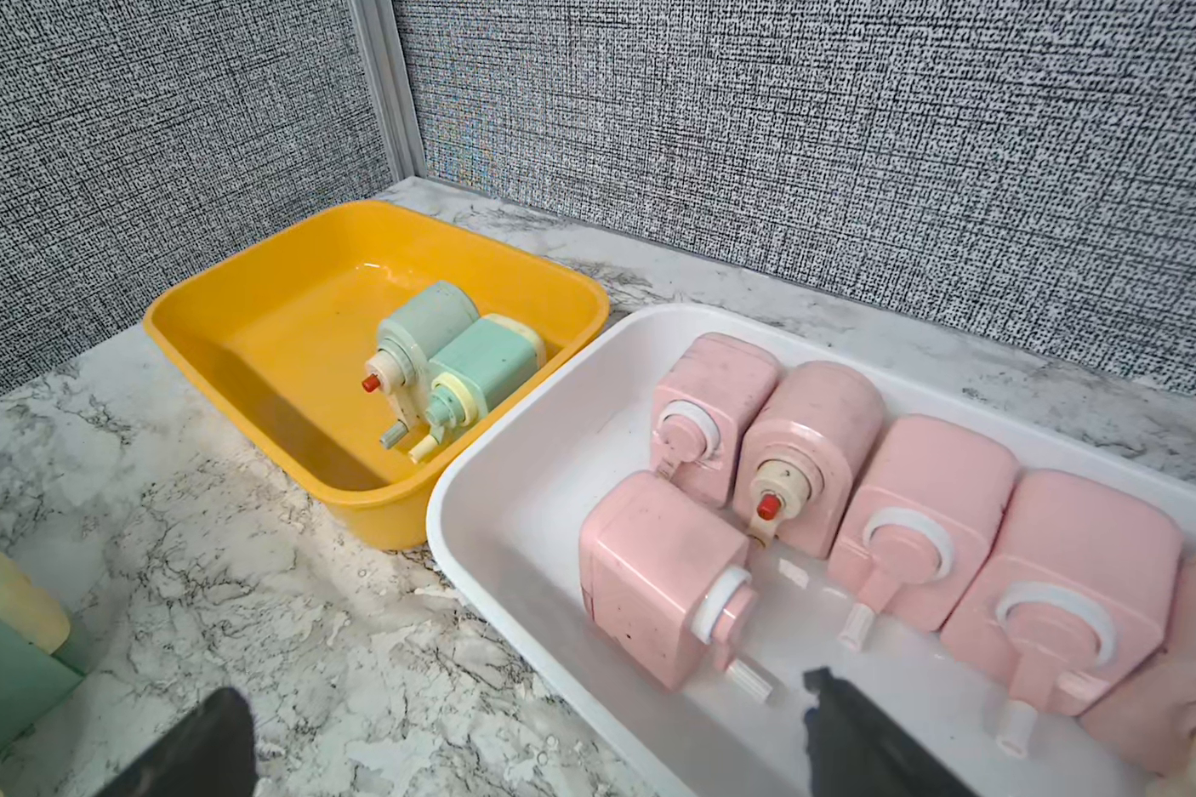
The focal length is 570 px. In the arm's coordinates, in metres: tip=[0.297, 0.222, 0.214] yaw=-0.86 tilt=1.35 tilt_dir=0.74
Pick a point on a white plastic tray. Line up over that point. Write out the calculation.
White plastic tray: at (714, 748)
Where the gripper would land: below the picture
Gap right in the picture ≈ 0.064 m
Gap up in the picture ≈ 0.071 m
Picture right, in the arm's axes = (cos(yaw), sin(yaw)) = (cos(-0.86), sin(-0.86)) = (0.652, -0.758)
Picture up, in the arm's axes = (-sin(yaw), cos(yaw)) = (0.758, 0.652)
Move = gap right × picture right + gap up × picture up = 0.064 × (0.652, -0.758) + 0.071 × (0.758, 0.652) = (0.096, -0.002) m
Goal = tip + move = (0.297, 0.222) + (0.096, -0.002) = (0.393, 0.220) m
Distance to move = √(0.096² + (-0.002)²) = 0.096 m
Lined up already (within 0.02 m)? 0.096 ≥ 0.02, so no
